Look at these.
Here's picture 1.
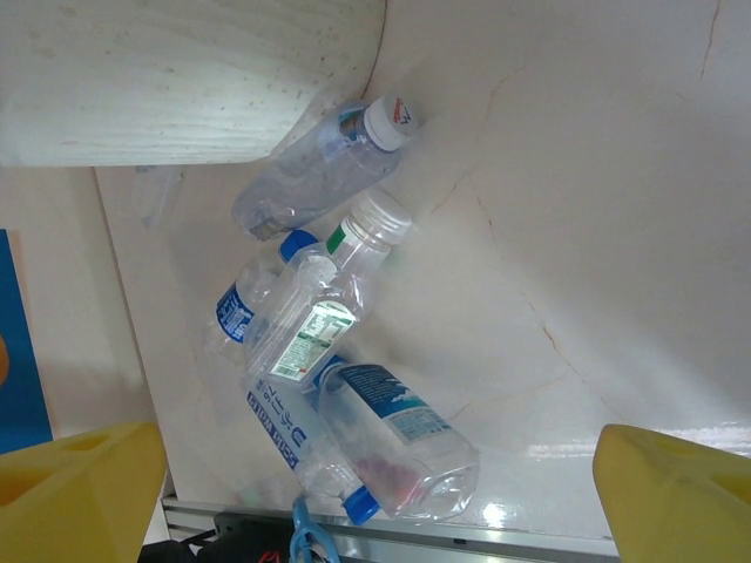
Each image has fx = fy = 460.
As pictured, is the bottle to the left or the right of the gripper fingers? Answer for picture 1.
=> left
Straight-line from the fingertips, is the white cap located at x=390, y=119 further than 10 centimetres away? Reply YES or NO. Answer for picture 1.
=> YES
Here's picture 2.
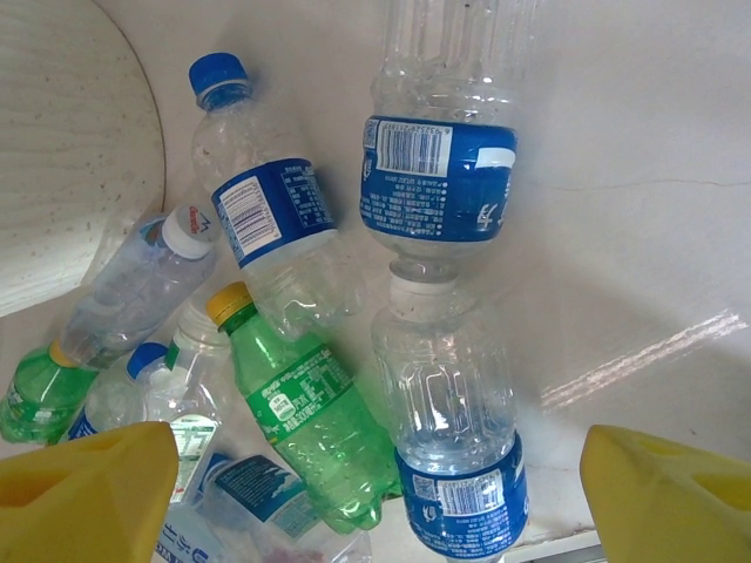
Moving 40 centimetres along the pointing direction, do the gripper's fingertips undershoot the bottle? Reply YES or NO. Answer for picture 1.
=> NO
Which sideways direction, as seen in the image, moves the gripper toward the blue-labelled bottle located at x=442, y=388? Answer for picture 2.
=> right
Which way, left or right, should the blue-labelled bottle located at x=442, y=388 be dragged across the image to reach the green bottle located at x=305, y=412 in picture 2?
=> left
